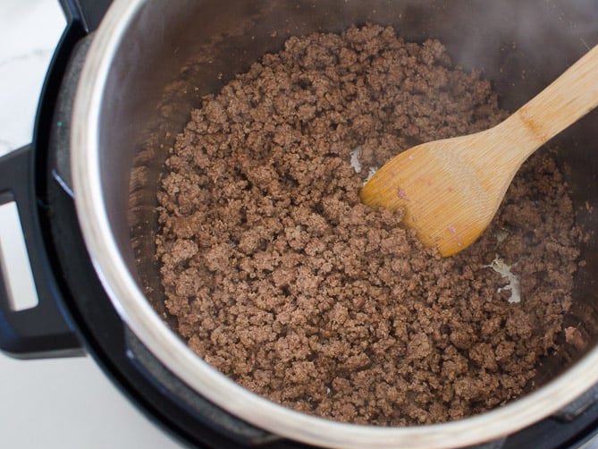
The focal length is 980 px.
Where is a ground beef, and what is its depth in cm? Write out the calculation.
Position in the image: (353, 258)
Endpoints: (192, 112), (532, 380)
Apparent size = sqrt((532 - 192)^2 + (380 - 112)^2) = 433 px
Actual size ≈ 21.0 cm
Distance from the camera = focal length * actual size / apparent size = 980 * 21.0 / 433 = 47.5 cm
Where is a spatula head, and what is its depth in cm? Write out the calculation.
Position in the image: (437, 194)
Endpoints: (374, 174), (494, 210)
Apparent size = sqrt((494 - 374)^2 + (210 - 174)^2) = 125 px
Actual size ≈ 6.0 cm
Distance from the camera = focal length * actual size / apparent size = 980 * 6.0 / 125 = 47.0 cm
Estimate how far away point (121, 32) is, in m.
0.393
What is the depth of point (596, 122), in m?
0.455
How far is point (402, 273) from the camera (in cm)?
47.1
